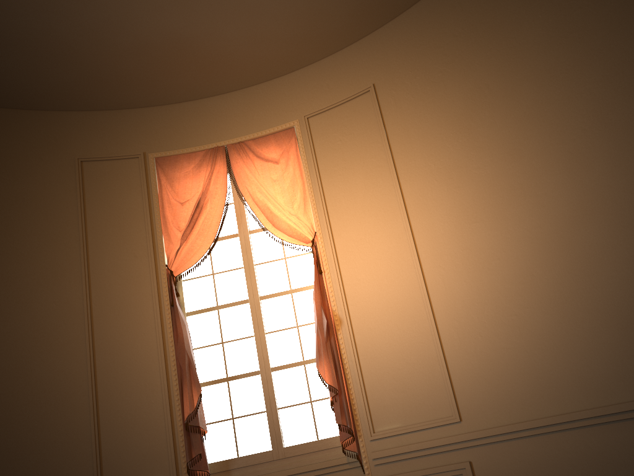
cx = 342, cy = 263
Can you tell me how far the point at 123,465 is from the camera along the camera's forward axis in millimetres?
4077

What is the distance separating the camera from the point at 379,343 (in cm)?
420

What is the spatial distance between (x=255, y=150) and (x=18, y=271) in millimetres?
2157

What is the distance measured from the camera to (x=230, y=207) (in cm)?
502

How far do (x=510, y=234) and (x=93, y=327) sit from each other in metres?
3.27

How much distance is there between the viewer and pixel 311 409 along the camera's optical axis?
444cm

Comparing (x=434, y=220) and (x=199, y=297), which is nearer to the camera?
(x=434, y=220)

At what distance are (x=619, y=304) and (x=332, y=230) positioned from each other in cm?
222

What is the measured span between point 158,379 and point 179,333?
40 centimetres

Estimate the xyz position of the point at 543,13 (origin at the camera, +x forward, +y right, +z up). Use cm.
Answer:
(372, 137, 169)

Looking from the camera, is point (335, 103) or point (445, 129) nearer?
point (445, 129)

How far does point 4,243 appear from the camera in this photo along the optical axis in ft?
14.2

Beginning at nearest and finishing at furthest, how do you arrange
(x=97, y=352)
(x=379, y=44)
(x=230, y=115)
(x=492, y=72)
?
(x=492, y=72) < (x=97, y=352) < (x=379, y=44) < (x=230, y=115)

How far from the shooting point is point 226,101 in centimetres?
512

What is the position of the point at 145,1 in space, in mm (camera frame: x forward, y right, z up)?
(3986, -1431, 1899)

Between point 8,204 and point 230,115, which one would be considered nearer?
point 8,204

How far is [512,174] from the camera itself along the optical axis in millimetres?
3831

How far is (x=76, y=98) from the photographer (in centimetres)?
480

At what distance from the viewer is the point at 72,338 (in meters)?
4.28

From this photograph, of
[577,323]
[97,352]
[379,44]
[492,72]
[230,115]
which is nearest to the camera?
[577,323]

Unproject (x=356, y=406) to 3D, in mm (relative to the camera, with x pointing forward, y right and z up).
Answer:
(4146, 105, -1078)

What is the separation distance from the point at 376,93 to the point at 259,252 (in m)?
1.70

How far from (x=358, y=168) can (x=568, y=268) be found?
1.89 metres
